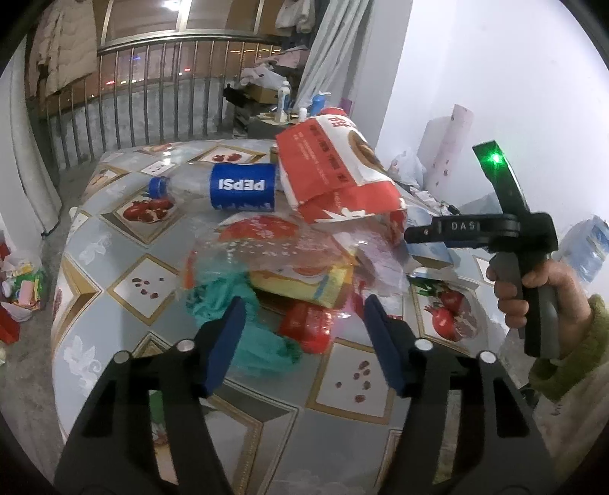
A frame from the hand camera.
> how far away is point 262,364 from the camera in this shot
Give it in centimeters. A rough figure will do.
The camera is 12 centimeters from point 262,364.
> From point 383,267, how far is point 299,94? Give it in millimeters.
It comes to 1472 millimeters.
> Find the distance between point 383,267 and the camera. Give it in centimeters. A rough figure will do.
21 centimeters, roughly.
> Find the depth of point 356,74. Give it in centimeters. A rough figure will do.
Looks like 126 centimeters.
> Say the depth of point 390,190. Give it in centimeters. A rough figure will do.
19 centimeters.
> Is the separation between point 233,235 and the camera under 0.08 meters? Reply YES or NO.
NO
